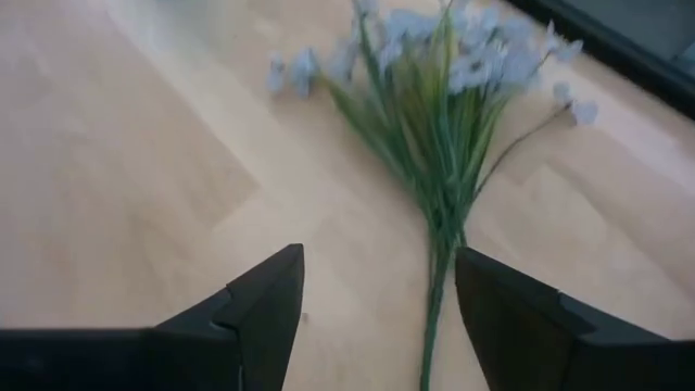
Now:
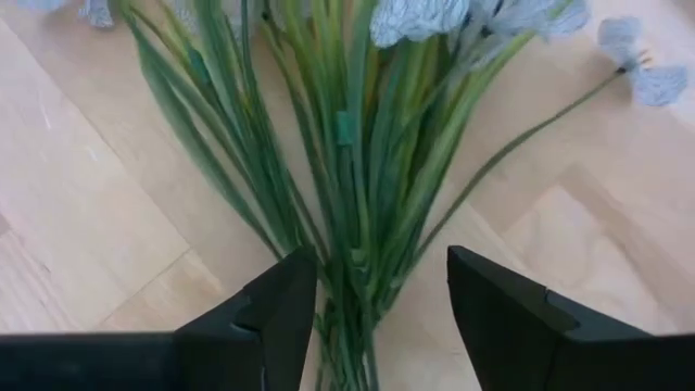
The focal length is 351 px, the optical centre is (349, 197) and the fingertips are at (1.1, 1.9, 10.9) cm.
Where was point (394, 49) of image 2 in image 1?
[457, 96]
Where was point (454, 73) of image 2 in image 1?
[484, 105]
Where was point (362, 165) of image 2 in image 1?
[451, 139]
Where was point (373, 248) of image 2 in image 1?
[458, 176]
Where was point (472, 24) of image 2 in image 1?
[491, 83]
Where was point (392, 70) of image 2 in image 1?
[456, 106]
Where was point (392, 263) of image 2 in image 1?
[467, 188]
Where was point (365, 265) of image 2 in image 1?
[455, 184]
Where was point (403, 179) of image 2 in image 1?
[466, 149]
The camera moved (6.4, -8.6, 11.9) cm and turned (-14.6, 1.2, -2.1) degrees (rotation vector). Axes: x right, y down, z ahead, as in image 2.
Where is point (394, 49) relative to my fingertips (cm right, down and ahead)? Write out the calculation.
Match in image 1: (457, 96)
Lens distortion: small
Corrected for the turn = (457, 96) rotated by (14.6, -1.2, 2.1) degrees = (467, -5)
Shift in x = 467 - 394 = 73 px
Pixels from centre = 467 - 349 = 118 px
Depth = (focal length * move right - pixels from centre * move ahead) / shift = (351 * 6.4 - 118 * 11.9) / 73 = (2246.4 - 1404.2) / 73 = 842.2 / 73 = 11.5 cm
Right of the camera = (x - centre x) * depth / focal length = (394 - 349) * 11.5 / 351 = 1.5 cm
Down from the camera = (y - centre y) * depth / focal length = (49 - 197) * 11.5 / 351 = -4.8 cm
From the fingertips = (right, down, depth) - fingertips = (1.5, -4.8, 11.5) - (1.1, 1.9, 10.9) = (0.4, -6.7, 0.6) cm
Is that point where the fingertips would close? no
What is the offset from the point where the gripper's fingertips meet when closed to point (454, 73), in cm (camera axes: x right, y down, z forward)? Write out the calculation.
Match in image 1: (484, 105)
Lens distortion: small
Corrected for the turn = (484, 105) rotated by (14.6, -1.2, 2.1) degrees = (495, 7)
Shift in y = 7 - 73 = -66 px
Pixels from centre = 7 - 197 = -190 px
Depth = (focal length * move down - pixels from centre * move ahead) / shift = (351 * (-8.6) - (-190) * 11.9) / (-66) = (-3018.6 - (-2261)) / (-66) = -757.6 / (-66) = 11.5 cm
Right of the camera = (x - centre x) * depth / focal length = (454 - 349) * 11.5 / 351 = 3.4 cm
Down from the camera = (y - centre y) * depth / focal length = (73 - 197) * 11.5 / 351 = -4.1 cm
From the fingertips = (right, down, depth) - fingertips = (3.4, -4.1, 11.5) - (1.1, 1.9, 10.9) = (2.3, -6.0, 0.6) cm
Is that point where the fingertips would close? no
